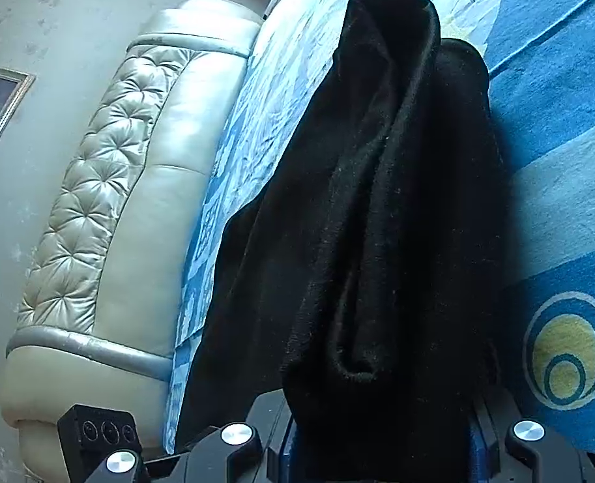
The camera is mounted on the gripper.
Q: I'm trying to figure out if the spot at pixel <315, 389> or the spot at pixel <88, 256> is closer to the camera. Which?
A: the spot at pixel <315, 389>
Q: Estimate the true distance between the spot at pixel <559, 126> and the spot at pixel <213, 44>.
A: 1671 mm
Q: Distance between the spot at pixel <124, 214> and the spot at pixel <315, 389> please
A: 1276 mm
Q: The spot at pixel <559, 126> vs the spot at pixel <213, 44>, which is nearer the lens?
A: the spot at pixel <559, 126>
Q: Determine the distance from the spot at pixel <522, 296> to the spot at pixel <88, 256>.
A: 1265 mm
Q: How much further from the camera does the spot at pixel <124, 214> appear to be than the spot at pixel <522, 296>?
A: 1098 mm
